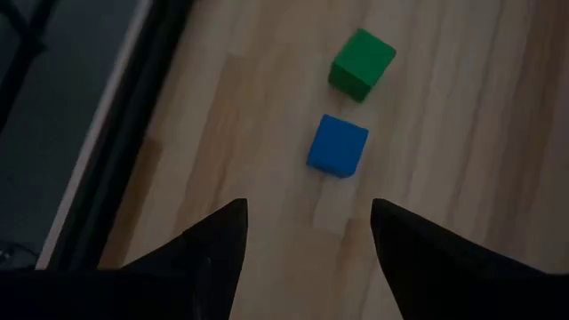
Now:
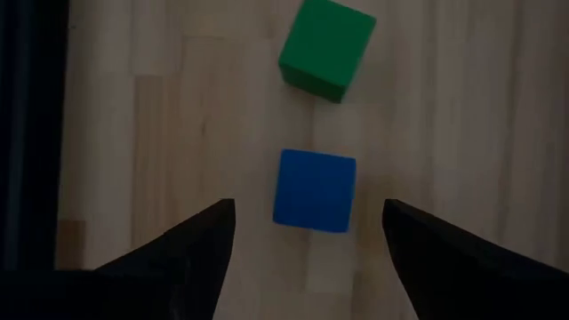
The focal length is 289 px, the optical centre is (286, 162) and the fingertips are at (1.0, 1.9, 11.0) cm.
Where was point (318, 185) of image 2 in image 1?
[341, 140]
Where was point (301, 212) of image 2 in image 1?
[327, 155]
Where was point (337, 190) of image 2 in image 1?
[353, 145]
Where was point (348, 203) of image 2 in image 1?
[359, 153]
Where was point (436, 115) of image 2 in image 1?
[424, 120]
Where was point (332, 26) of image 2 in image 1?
[369, 49]
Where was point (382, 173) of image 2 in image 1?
[382, 151]
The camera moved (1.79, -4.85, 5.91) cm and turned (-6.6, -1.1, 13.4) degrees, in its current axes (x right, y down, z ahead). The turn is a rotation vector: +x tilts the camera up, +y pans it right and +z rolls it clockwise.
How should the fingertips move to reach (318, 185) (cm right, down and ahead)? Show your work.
Same point in image 1: (341, 140)
Lens distortion: small
Without the rotation = (341, 140) rotated by (6.6, 1.1, -13.4) degrees = (337, 93)
Disparity in y = 93 − 185 = -92 px
Pixels from centre = 93 − 162 = -69 px
Depth = (focal length × move down − pixels from centre × move ahead) ÷ disparity = (289 × (-4.85) − (-69) × 5.91) ÷ (-92) = (-1401.65 − (-407.79)) ÷ (-92) = -993.86 ÷ (-92) = 10.8 cm
Right of the camera = (x − centre x) × depth ÷ focal length = (318 − 286) × 10.8 ÷ 289 = 1.2 cm
Down from the camera = (y − centre y) × depth ÷ focal length = (185 − 162) × 10.8 ÷ 289 = 0.9 cm
From the fingertips = (right, down, depth) − fingertips = (1.2, 0.9, 10.8) − (1.0, 1.9, 11.0) = (0.2, -1.0, -0.2) cm
Between the fingers? maybe
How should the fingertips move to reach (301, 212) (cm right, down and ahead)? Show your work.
Same point in image 1: (327, 155)
Lens distortion: small
Without the rotation = (327, 155) rotated by (6.6, 1.1, -13.4) degrees = (326, 112)
Disparity in y = 112 − 212 = -100 px
Pixels from centre = 112 − 162 = -50 px
Depth = (focal length × move down − pixels from centre × move ahead) ÷ disparity = (289 × (-4.85) − (-50) × 5.91) ÷ (-100) = (-1401.65 − (-295.5)) ÷ (-100) = -1106.15 ÷ (-100) = 11.1 cm
Right of the camera = (x − centre x) × depth ÷ focal length = (301 − 286) × 11.1 ÷ 289 = 0.6 cm
Down from the camera = (y − centre y) × depth ÷ focal length = (212 − 162) × 11.1 ÷ 289 = 1.9 cm
From the fingertips = (right, down, depth) − fingertips = (0.6, 1.9, 11.1) − (1.0, 1.9, 11.0) = (-0.4, 0.0, 0.1) cm
Between the fingers? yes
